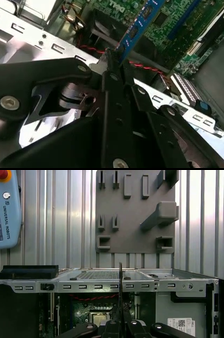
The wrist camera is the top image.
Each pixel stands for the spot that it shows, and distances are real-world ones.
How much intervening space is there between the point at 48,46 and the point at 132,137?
132 mm

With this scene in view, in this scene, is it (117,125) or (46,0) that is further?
(46,0)

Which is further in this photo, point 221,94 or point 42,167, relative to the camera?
point 221,94

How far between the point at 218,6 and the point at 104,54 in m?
0.191

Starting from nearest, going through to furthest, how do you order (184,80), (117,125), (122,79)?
(117,125) < (122,79) < (184,80)

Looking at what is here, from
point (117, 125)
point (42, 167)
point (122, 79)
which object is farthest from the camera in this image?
point (122, 79)

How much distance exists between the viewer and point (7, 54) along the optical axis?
358 mm

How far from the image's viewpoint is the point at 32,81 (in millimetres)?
89

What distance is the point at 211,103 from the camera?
32.4 centimetres

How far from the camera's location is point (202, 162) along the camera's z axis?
0.102 meters

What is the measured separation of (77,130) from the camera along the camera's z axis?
0.082 meters

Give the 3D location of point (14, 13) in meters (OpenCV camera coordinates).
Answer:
(-0.082, -0.059, 0.172)

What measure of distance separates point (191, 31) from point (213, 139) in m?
0.274

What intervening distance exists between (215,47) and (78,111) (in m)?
0.321

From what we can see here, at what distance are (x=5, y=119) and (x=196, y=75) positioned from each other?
365mm

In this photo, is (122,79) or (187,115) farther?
(187,115)

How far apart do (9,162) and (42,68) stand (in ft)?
0.166

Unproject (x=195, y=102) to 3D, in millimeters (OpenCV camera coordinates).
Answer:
(105, 23, 273)

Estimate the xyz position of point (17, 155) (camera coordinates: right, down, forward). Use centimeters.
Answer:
(-2.8, 2.2, 6.2)

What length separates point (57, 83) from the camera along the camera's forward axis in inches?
3.97

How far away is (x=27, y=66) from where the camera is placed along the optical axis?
0.095 m

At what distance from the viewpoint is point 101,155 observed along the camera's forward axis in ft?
0.224

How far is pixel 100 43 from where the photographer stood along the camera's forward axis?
0.202 metres
